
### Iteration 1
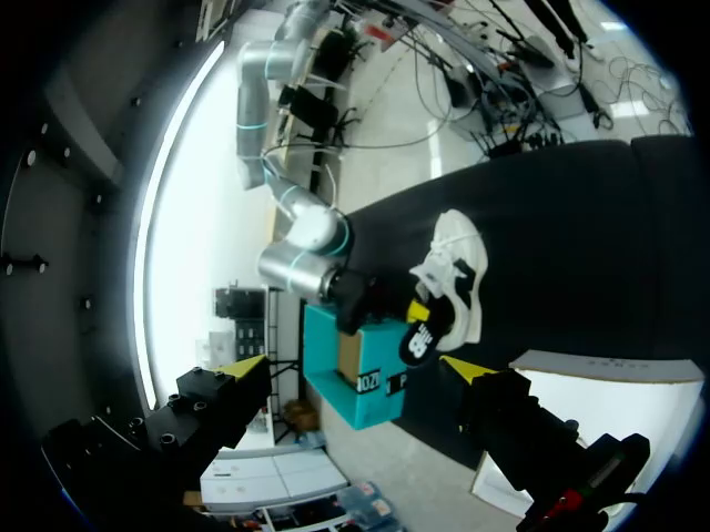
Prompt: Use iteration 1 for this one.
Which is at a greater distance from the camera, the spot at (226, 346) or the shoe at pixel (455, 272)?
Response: It would be the spot at (226, 346).

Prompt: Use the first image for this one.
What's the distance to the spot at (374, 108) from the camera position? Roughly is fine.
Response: 7 ft from the camera.


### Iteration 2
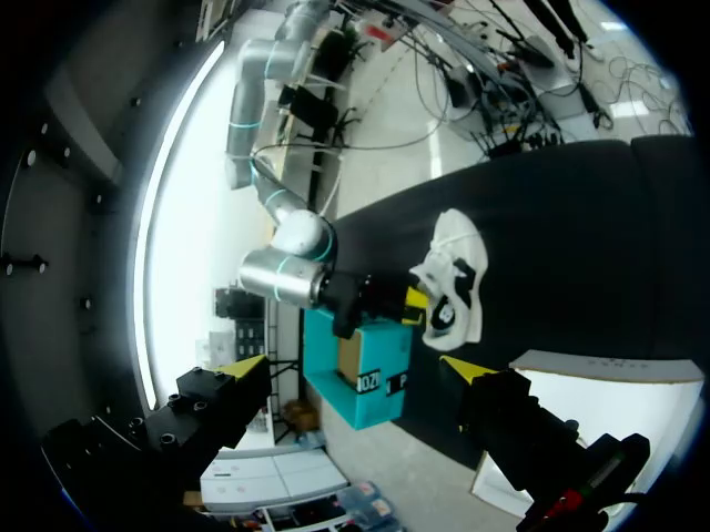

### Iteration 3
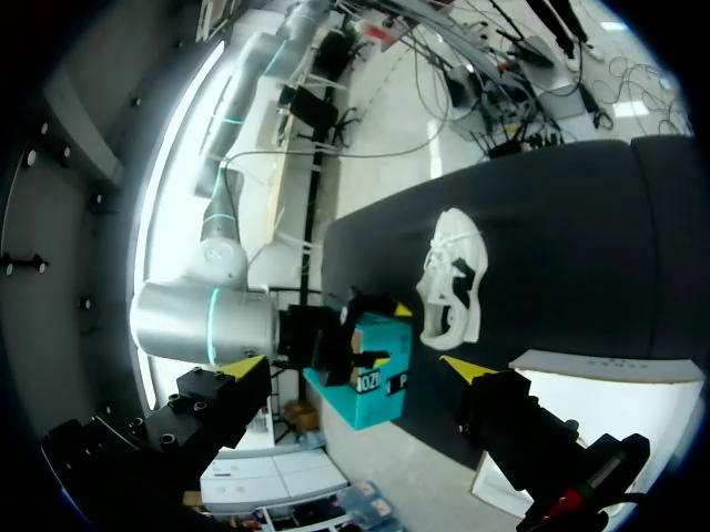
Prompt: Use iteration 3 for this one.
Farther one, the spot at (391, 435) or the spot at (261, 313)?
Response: The spot at (391, 435) is more distant.

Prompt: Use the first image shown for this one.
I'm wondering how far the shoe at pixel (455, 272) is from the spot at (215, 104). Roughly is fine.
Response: 13 ft or so.

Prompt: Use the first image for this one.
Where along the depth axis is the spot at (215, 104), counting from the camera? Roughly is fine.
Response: The depth is 8 ft.

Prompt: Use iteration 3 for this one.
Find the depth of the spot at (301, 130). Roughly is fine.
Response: 10 ft.

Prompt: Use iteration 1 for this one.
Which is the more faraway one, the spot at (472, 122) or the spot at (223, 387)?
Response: Looks like the spot at (472, 122).

